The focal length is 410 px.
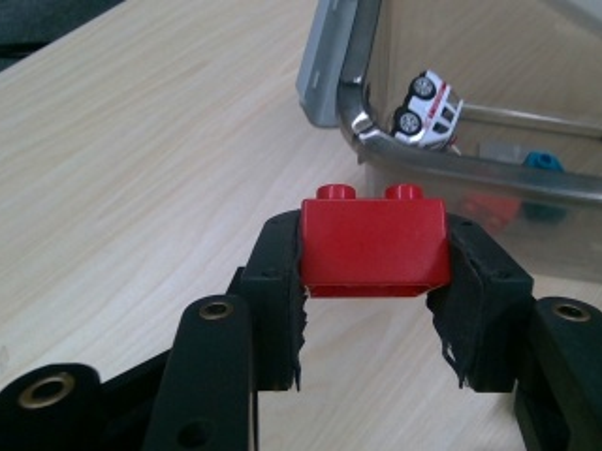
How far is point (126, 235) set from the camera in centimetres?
28.7

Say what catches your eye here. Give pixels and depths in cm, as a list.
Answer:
- small white toy car [424,111]: 25.4 cm
- red two-stud brick [373,247]: 9.2 cm

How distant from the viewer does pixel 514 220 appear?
0.177m

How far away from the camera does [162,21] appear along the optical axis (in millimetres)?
372

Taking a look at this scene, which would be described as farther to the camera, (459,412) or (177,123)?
(177,123)

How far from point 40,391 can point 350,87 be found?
13.7cm

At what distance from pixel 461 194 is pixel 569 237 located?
73mm

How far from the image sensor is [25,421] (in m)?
0.055

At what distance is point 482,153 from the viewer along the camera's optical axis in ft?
0.946

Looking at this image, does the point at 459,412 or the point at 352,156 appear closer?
the point at 459,412

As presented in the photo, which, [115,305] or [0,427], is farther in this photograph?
[115,305]

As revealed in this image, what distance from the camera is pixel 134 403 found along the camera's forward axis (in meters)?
0.068

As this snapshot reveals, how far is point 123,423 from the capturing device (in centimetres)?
6.5

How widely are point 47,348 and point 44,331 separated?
11 mm

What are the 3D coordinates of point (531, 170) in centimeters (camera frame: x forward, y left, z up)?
(13.7, -8.1, 2.0)

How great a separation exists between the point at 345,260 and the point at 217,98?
273 mm

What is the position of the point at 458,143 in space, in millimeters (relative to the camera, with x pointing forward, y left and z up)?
(293, -116, 61)

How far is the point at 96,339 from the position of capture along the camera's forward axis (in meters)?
0.260
